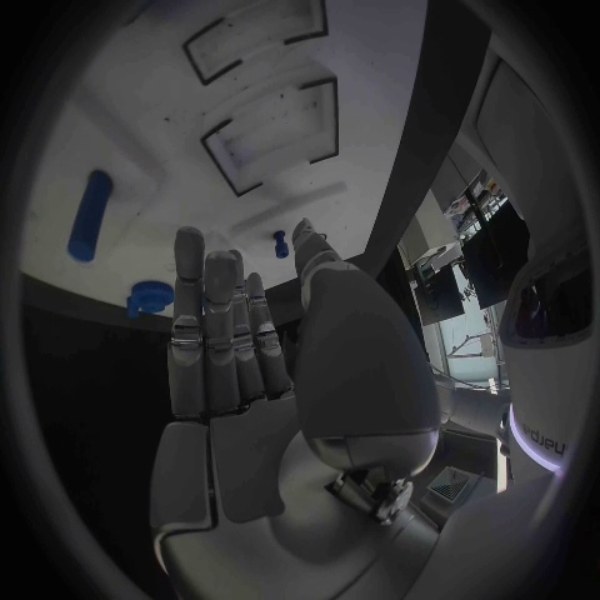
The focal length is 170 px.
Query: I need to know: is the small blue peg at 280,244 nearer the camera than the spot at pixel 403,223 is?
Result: Yep.
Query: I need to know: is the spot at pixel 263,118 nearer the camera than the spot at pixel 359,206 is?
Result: Yep.
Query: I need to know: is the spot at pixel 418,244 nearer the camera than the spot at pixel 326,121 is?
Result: Nope.
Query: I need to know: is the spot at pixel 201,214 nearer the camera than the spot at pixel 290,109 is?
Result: Nope.
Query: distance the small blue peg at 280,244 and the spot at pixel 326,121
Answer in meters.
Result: 0.098 m.
